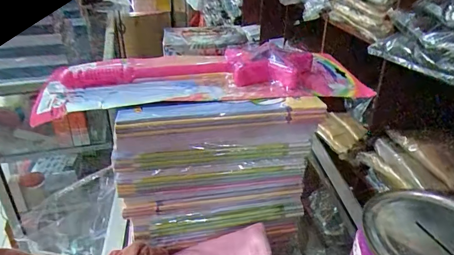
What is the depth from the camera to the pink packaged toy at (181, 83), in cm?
40.4
